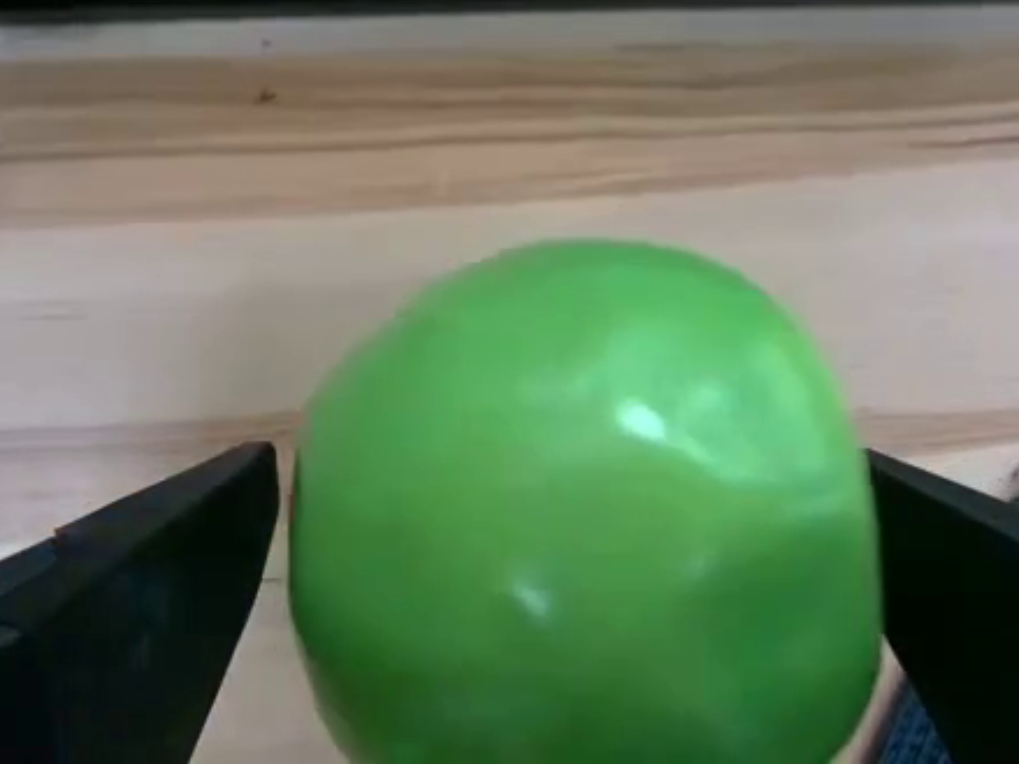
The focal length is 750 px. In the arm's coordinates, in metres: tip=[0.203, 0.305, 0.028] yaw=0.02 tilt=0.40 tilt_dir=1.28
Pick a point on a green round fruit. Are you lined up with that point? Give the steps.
Green round fruit: at (581, 512)
Spot straight below the gripper: (573, 483)
Gap right in the picture ≈ -0.006 m
Gap up in the picture ≈ 0.002 m
Picture right, in the arm's axes = (cos(yaw), sin(yaw)) = (cos(0.02), sin(0.02)) = (1.000, 0.020)
Picture up, in the arm's axes = (-sin(yaw), cos(yaw)) = (-0.020, 1.000)
Move = gap right * picture right + gap up * picture up = -0.006 * (1.000, 0.020) + 0.002 * (-0.020, 1.000) = (-0.006, 0.002) m
New position = tip + move = (0.203, 0.305) + (-0.006, 0.002) = (0.197, 0.307) m
Distance to move = sqrt((-0.006)^2 + 0.002^2) = 0.006 m
Lined up (within 0.02 m)? 0.006 < 0.02, so yes
